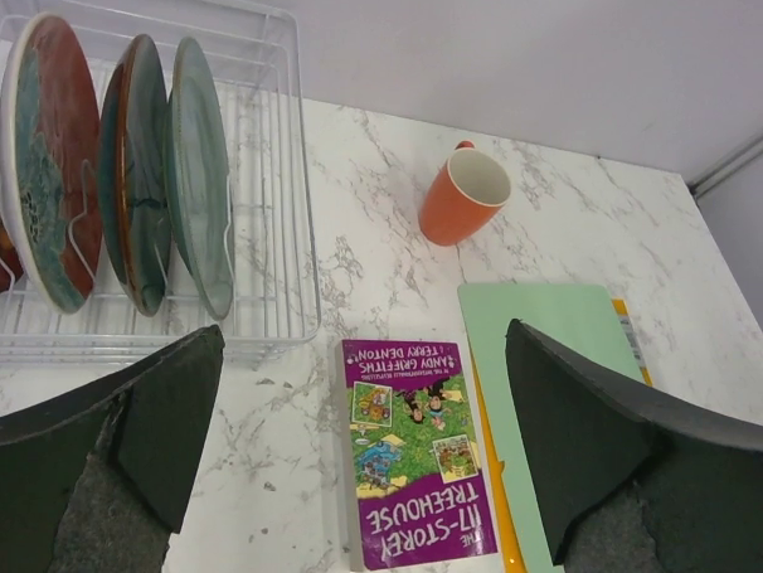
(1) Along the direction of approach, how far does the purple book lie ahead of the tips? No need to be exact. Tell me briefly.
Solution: About 0.05 m.
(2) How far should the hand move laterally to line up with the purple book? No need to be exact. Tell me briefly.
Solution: Close to 0.05 m right.
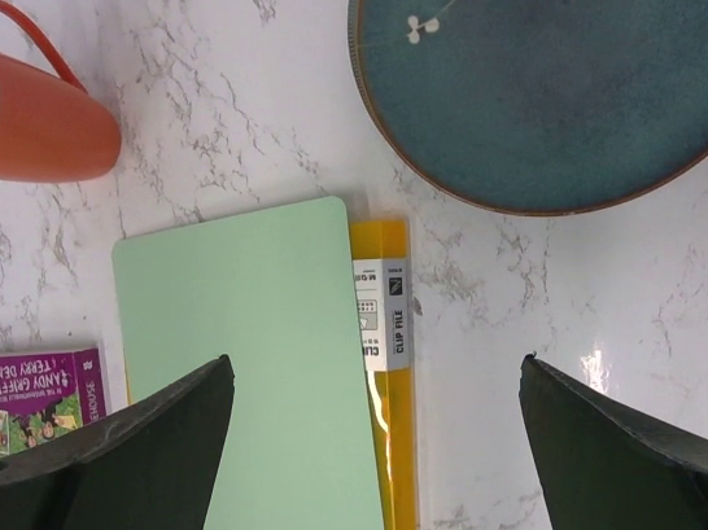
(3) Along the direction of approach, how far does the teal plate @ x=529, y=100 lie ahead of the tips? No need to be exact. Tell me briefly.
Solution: About 0.19 m.
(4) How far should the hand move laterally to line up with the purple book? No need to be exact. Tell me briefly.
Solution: Close to 0.29 m left.
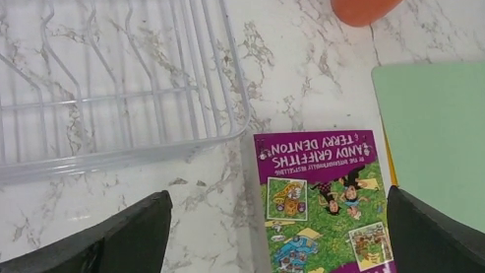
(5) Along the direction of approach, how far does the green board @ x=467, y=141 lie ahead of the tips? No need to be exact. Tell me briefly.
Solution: About 0.22 m.
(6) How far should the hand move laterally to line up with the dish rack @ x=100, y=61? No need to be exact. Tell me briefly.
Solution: Close to 0.17 m left.
